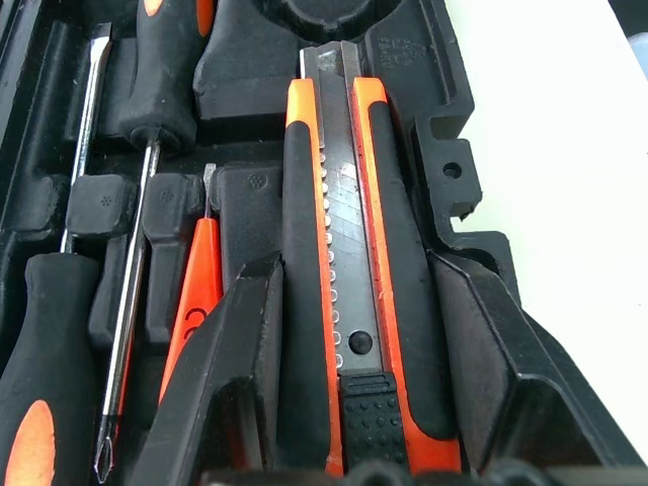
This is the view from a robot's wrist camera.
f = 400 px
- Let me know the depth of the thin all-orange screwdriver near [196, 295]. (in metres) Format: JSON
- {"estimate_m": 0.106}
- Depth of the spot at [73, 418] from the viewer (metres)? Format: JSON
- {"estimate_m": 0.101}
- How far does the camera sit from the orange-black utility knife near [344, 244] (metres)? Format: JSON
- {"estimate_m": 0.093}
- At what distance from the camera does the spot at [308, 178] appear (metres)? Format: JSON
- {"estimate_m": 0.096}
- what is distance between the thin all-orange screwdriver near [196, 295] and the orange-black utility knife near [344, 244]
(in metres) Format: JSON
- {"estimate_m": 0.043}
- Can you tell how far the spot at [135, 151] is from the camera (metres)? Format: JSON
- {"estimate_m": 0.139}
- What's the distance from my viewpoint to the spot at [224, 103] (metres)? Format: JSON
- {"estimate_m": 0.132}
